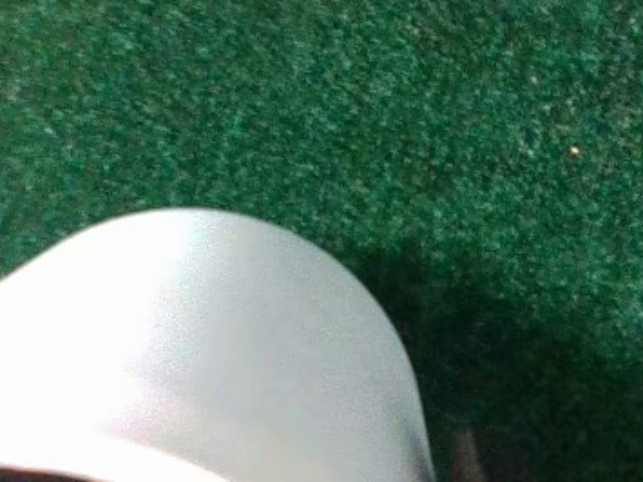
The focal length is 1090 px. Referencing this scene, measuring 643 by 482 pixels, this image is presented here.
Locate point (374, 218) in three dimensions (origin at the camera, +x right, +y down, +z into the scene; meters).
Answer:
(0.009, -0.004, 0.191)

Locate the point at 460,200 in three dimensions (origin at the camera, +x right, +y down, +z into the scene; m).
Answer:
(0.024, -0.007, 0.187)

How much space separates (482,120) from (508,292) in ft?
0.098

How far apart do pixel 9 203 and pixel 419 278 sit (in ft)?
0.257

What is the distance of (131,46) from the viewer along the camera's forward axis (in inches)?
7.85

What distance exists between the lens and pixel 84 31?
0.661 ft

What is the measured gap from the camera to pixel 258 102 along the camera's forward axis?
194 mm

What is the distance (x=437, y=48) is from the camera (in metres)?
0.186

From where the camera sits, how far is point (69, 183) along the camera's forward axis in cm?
20.4

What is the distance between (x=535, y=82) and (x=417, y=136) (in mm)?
22

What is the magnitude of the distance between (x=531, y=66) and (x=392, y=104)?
0.97 inches

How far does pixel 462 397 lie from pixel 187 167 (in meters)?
0.064

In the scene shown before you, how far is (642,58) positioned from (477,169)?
0.033 meters

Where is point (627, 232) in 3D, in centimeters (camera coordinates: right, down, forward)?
(5.1, -0.1, 18.1)

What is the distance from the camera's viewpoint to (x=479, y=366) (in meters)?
0.188

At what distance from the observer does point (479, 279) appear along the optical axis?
187 mm

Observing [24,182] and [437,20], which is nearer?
[437,20]

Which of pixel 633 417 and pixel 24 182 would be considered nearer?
pixel 633 417

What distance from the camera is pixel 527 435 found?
7.38 inches

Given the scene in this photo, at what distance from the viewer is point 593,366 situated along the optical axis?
184mm
